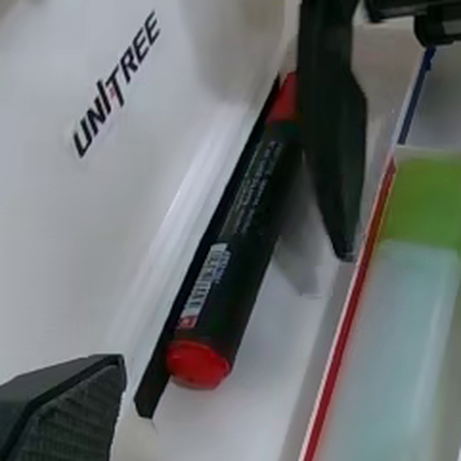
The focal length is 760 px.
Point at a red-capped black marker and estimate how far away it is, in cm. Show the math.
Position in the image: (211, 326)
Edges: (223, 223), (273, 242)
Span in the image = √((273 - 223)² + (242 - 223)²) = 53 px
Physical span ≈ 1.5 cm
Distance from the camera = focal length · physical span / span in the image = 760 · 1.5 / 53 = 21.5 cm
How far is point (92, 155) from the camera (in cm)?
18.6
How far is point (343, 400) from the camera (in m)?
0.18
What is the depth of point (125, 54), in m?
0.20
